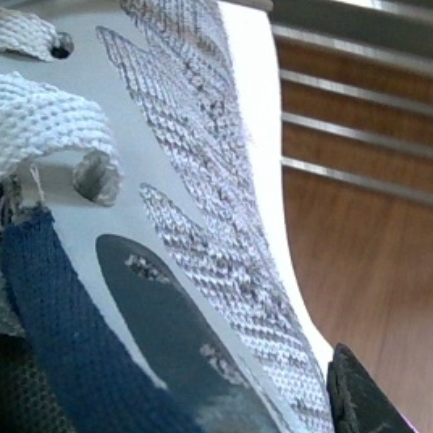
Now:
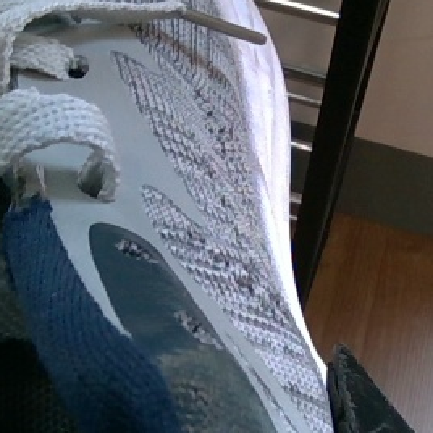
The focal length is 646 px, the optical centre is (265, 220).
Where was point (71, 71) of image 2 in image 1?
moved
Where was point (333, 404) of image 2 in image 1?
on the gripper
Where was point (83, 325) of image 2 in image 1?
on the gripper
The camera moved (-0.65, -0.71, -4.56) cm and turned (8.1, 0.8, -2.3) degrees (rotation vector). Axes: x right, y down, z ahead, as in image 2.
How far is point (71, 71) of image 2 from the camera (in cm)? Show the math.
In image 1: it moved, so can't triangulate
Estimated depth ~ 10.1 cm
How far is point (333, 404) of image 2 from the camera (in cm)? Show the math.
In image 1: it moves with the camera, so can't triangulate
Estimated depth ~ 8.2 cm
